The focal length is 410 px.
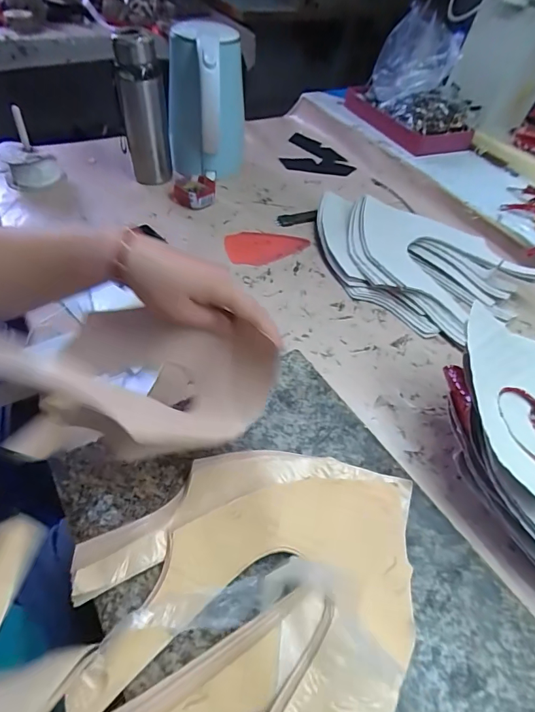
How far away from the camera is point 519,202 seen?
72.4cm

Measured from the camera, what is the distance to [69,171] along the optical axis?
34.24 inches

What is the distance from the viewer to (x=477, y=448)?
0.395 m

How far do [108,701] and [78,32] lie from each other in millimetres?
2514

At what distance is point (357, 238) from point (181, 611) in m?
0.570

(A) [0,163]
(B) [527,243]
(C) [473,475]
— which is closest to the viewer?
(C) [473,475]

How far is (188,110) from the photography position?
2.819 ft

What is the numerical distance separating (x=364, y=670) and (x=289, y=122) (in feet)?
3.862

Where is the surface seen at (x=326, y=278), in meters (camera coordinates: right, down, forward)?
(0.093, -0.123, 0.659)

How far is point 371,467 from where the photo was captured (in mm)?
419

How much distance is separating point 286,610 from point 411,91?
39.91 inches

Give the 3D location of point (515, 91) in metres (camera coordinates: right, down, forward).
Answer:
(0.511, -0.547, 0.854)

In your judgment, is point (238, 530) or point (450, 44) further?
point (450, 44)

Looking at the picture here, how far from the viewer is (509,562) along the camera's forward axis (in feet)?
1.285

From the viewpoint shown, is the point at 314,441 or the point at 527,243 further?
the point at 527,243

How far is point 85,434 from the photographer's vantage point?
427 millimetres

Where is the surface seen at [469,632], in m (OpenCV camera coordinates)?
(0.162, 0.222, 0.332)

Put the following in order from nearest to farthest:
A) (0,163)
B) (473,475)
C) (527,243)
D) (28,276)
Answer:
1. (28,276)
2. (473,475)
3. (527,243)
4. (0,163)

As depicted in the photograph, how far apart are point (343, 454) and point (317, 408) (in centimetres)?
6.1

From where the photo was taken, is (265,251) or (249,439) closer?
(249,439)

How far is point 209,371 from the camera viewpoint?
1.272 feet

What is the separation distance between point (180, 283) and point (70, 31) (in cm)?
229.1

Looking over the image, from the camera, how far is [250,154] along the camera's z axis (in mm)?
1001
